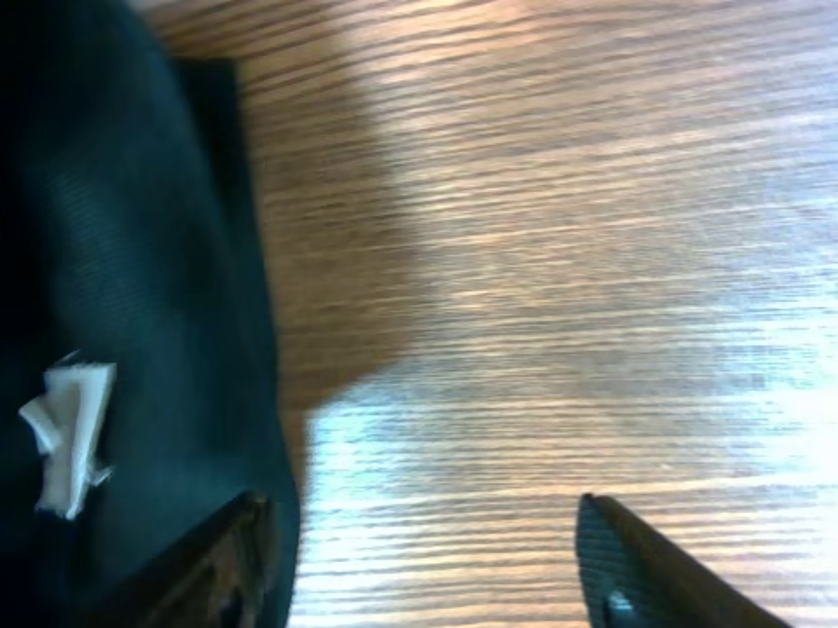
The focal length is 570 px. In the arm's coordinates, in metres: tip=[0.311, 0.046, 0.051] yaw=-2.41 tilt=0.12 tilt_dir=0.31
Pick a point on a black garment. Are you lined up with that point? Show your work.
Black garment: pixel (65, 225)
Spot straight below the gripper: (452, 356)
Error right in the image ≈ -0.096 m
Error up in the image ≈ 0.035 m
Image right, in the arm's axes = (cos(yaw), sin(yaw)) = (cos(-2.41), sin(-2.41)) = (-0.744, -0.668)
Image up, in the arm's axes = (-sin(yaw), cos(yaw)) = (0.668, -0.744)
Move = error right * image right + error up * image up = -0.096 * (-0.744, -0.668) + 0.035 * (0.668, -0.744) = (0.095, 0.038) m
Target = tip + move = (0.311, 0.046) + (0.095, 0.038) = (0.406, 0.084) m
Distance to move = sqrt(0.095^2 + 0.038^2) = 0.102 m
Lined up (within 0.02 m)? 0.102 >= 0.02, so no
